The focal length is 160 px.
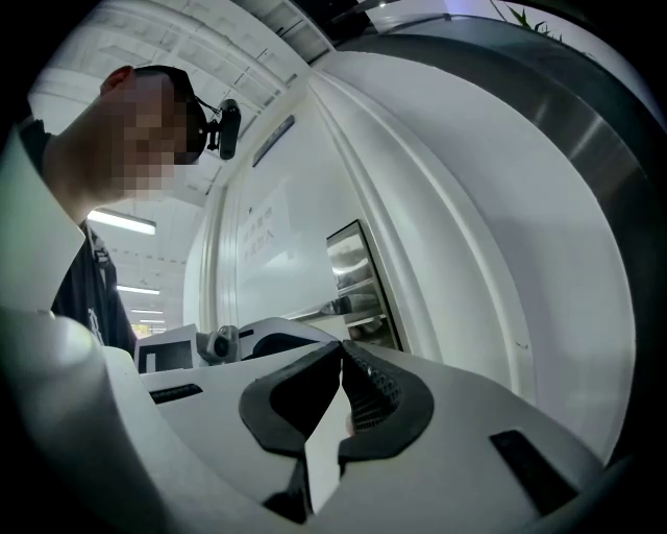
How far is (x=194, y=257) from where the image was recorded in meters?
0.82

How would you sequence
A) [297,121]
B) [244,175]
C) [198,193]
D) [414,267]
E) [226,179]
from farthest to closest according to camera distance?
[198,193] > [226,179] > [244,175] > [297,121] > [414,267]

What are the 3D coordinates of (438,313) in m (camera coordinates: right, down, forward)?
(0.099, 0.048, 0.136)

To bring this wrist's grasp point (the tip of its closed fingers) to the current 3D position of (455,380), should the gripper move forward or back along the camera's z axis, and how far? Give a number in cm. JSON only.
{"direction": "back", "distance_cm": 5.3}

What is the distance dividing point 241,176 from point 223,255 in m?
0.41

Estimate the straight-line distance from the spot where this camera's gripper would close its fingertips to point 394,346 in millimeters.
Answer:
116

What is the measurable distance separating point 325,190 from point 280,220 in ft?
0.48

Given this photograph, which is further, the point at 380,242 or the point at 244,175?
the point at 244,175

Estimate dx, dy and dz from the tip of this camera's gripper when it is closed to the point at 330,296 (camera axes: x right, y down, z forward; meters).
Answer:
(-0.004, 0.000, 0.151)

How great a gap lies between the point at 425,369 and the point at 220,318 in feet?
2.33

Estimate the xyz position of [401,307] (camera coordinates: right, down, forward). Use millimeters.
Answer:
(71, 47, 164)

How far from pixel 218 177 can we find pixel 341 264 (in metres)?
1.28

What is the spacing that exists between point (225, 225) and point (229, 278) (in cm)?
30.1

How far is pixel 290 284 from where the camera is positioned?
0.32 meters

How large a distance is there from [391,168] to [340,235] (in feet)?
0.42

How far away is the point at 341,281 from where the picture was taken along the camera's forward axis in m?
0.24

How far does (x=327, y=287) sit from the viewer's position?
0.869 ft

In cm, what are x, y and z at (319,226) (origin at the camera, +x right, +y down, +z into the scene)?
(-3.5, -7.4, 30.0)

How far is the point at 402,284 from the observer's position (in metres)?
0.17

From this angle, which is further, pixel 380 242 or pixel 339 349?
pixel 380 242

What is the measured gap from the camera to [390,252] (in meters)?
0.18

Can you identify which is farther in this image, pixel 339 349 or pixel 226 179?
pixel 226 179

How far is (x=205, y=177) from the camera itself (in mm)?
991

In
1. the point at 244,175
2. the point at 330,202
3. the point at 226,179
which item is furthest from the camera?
the point at 226,179

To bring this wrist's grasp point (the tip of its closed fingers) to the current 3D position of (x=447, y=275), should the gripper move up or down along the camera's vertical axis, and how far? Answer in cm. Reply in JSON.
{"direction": "up", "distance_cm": 4.3}

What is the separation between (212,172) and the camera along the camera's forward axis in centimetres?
96.8

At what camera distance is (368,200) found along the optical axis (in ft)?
0.68
